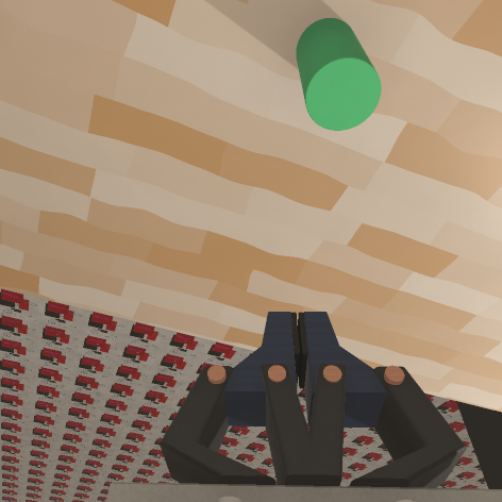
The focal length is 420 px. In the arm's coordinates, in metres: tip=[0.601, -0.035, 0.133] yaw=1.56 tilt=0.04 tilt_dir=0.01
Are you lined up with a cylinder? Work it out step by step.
Cylinder: pixel (336, 76)
Going straight down, the gripper lands at: (276, 96)
Gap right in the image ~ 0.024 m
Gap up in the image ~ 0.035 m
Image right, in the arm's axes = (cos(yaw), sin(yaw)) = (cos(1.56), sin(1.56)) = (0.011, 1.000)
Image up, in the arm's axes = (-sin(yaw), cos(yaw)) = (-1.000, 0.011)
Move = gap right * image right + gap up * image up = 0.024 * (0.011, 1.000) + 0.035 * (-1.000, 0.011) = (-0.035, 0.024) m
Goal = tip + move = (0.601, -0.035) + (-0.035, 0.024) = (0.566, -0.011) m
Distance to move = sqrt((-0.035)**2 + 0.024**2) = 0.042 m
Lined up (within 0.02 m)? 0.042 >= 0.02, so no
